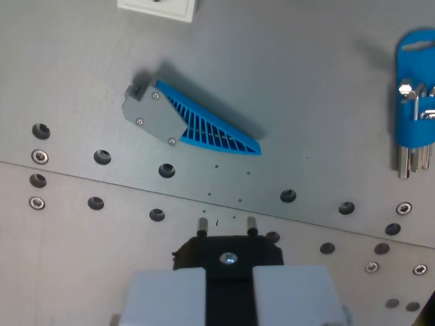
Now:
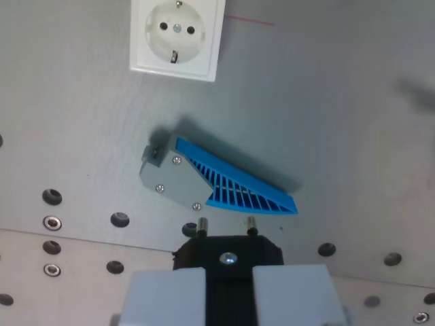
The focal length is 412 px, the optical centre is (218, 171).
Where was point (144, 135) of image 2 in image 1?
[127, 76]
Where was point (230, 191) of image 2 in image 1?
[203, 130]
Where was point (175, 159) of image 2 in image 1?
[154, 94]
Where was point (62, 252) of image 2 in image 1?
[48, 186]
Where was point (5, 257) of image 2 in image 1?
out of view
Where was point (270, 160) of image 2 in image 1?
[240, 107]
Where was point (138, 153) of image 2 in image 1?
[121, 92]
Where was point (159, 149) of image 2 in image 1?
[140, 87]
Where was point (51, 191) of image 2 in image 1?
[40, 126]
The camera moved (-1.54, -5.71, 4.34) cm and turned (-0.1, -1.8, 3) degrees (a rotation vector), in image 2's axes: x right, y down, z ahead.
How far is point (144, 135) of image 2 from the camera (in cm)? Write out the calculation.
Match in image 1: (127, 76)
Lens distortion: small
Without the rotation = (127, 76) rotated by (0.1, 1.8, -3) degrees = (136, 80)
Shift in y = 80 - 135 = -55 px
Pixels from centre = 80 - 171 = -91 px
Depth = (focal length * move down - pixels from centre * move ahead) / shift = (412 * (-5.71) - (-91) * 4.34) / (-55) = (-2352.52 - (-394.94)) / (-55) = -1957.58 / (-55) = 35.6 cm
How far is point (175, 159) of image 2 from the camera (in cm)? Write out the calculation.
Match in image 1: (154, 94)
Lens distortion: small
Without the rotation = (154, 94) rotated by (0.1, 1.8, -3) degrees = (163, 97)
Shift in y = 97 - 159 = -62 px
Pixels from centre = 97 - 171 = -74 px
Depth = (focal length * move down - pixels from centre * move ahead) / shift = (412 * (-5.71) - (-74) * 4.34) / (-62) = (-2352.52 - (-321.16)) / (-62) = -2031.36 / (-62) = 32.8 cm
